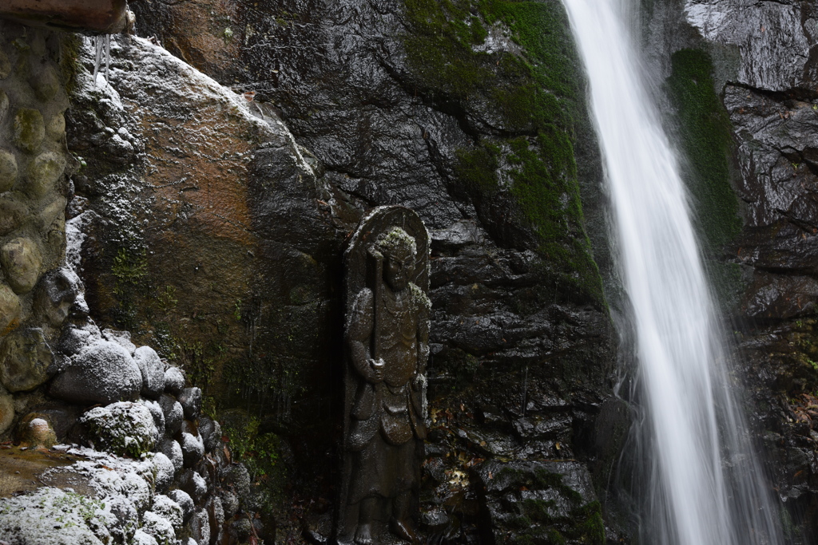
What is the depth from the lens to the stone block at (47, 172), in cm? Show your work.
Opposite edges: (57, 154), (28, 191)
Actual span parallel to the image plane ≈ 19.3 cm
Span in pixels = √((57 − 28)² + (191 − 154)²) = 47 px
Focal length ≈ 590 px
Distance = focal length × actual span / span in pixels = 590 × 19.3 / 47 = 242.3 cm
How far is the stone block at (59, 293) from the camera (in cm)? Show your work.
Opposite edges: (69, 268), (42, 318)
Actual span parallel to the image plane ≈ 24.2 cm
Span in pixels = √((69 − 42)² + (318 − 268)²) = 57 px
Distance = focal length × actual span / span in pixels = 590 × 24.2 / 57 = 250.5 cm
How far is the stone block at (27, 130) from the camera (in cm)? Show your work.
Opposite edges: (29, 108), (29, 152)
Actual span parallel to the image plane ≈ 17.2 cm
Span in pixels = 152 − 108 = 44 px
Distance = focal length × actual span / span in pixels = 590 × 17.2 / 44 = 230.6 cm
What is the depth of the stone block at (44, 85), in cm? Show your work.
Opposite edges: (36, 69), (50, 100)
Actual span parallel to the image plane ≈ 14.0 cm
Span in pixels = √((50 − 36)² + (100 − 69)²) = 34 px
Distance = focal length × actual span / span in pixels = 590 × 14.0 / 34 = 242.9 cm
